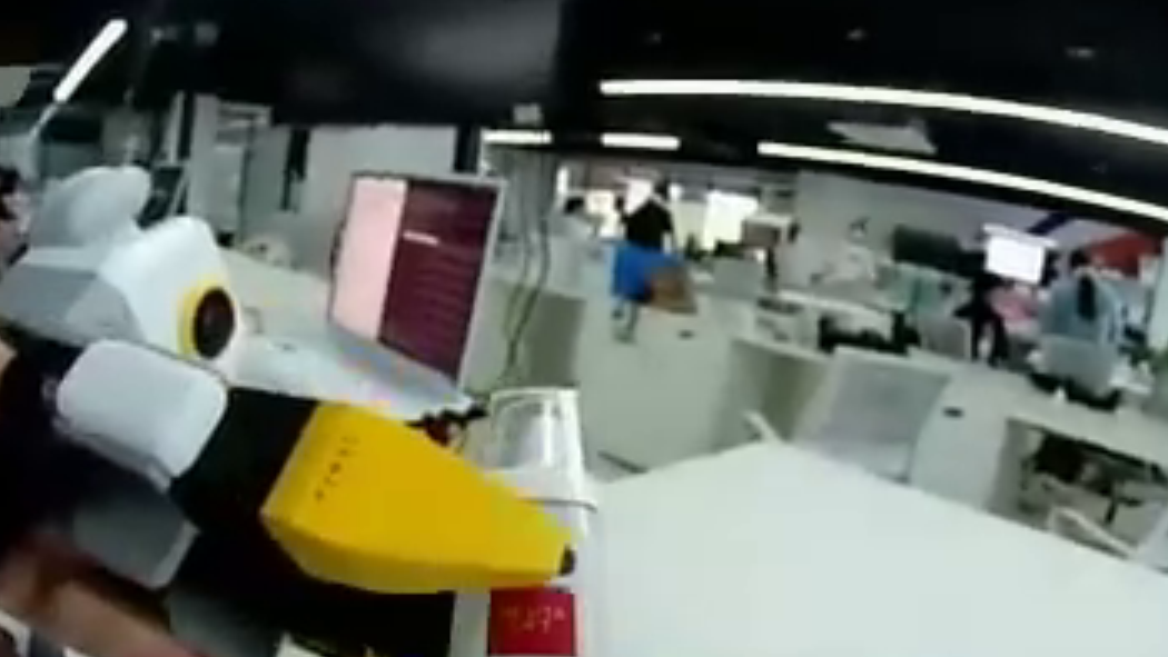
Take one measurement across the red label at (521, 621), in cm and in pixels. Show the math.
Actual size ≈ 1.4 cm
Opposite edges: (488, 621), (575, 621)
Size in pixels = 575 - 488 = 87 px
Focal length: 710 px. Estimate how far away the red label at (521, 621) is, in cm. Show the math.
Depth = focal length × actual size / size in pixels = 710 × 1.4 / 87 = 11.4 cm
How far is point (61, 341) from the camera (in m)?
0.141
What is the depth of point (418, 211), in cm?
83.8
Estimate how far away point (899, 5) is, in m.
3.248
